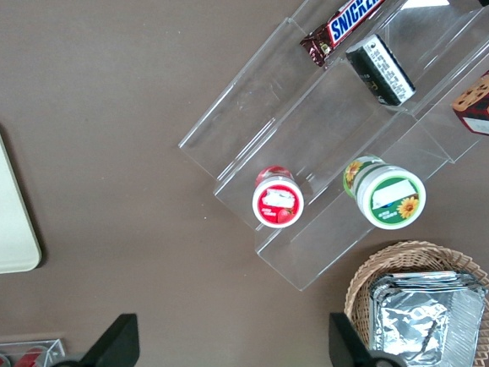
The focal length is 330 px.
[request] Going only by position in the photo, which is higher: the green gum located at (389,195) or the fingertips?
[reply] the green gum located at (389,195)
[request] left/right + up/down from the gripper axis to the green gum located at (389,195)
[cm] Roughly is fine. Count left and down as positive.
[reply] -12, -4
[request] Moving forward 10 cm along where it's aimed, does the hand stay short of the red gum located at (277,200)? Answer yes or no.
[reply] yes
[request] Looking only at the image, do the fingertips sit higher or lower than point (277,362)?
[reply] higher
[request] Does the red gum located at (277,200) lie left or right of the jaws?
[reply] right
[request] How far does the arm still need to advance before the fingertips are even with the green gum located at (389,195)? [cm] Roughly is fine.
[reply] 13
